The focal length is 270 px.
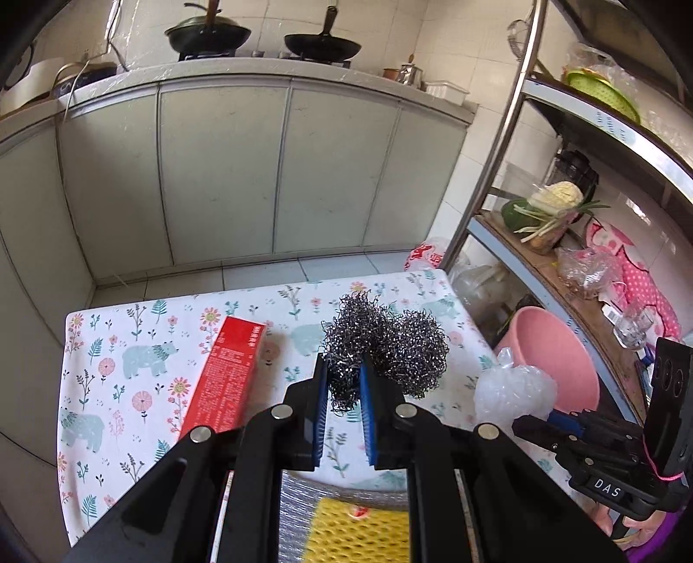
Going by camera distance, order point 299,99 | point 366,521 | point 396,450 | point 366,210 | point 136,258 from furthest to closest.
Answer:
1. point 366,210
2. point 136,258
3. point 299,99
4. point 366,521
5. point 396,450

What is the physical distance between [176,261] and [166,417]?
87.0 cm

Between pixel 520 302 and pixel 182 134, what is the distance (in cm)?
117.1

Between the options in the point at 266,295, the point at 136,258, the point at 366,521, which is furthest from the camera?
the point at 136,258

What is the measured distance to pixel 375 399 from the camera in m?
0.083

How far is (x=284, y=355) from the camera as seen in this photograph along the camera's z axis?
252 millimetres

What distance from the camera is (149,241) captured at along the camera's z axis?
75.0cm

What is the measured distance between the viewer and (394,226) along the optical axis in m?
1.189

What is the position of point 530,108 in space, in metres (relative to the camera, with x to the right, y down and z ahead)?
(0.698, -0.697, 0.625)

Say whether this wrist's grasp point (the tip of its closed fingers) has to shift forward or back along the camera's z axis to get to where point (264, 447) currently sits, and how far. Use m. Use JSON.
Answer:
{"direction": "back", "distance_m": 0.072}

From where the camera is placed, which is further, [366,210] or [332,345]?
[366,210]

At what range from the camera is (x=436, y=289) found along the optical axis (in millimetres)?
370

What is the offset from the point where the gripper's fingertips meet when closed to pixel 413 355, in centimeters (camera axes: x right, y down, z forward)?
(3.6, -0.4, 0.1)

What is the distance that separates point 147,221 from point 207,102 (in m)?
0.438

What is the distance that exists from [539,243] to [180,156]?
1.005 metres

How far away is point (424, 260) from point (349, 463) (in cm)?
92.3

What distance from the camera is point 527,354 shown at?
0.441 meters

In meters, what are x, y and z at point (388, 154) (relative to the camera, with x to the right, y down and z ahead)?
(0.168, -0.533, 0.904)

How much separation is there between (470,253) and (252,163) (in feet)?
3.128

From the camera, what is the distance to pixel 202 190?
2.392 ft

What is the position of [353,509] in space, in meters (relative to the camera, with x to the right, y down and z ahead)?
(0.006, 0.144, 0.135)

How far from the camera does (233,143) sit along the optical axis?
66.8cm

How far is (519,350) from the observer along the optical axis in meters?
0.301

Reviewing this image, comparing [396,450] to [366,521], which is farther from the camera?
[366,521]

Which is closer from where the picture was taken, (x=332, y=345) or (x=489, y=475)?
(x=489, y=475)

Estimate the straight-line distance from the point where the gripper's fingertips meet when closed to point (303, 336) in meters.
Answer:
0.148

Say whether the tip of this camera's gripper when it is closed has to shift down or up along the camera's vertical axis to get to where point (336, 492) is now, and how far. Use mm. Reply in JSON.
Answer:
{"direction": "down", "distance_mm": 118}
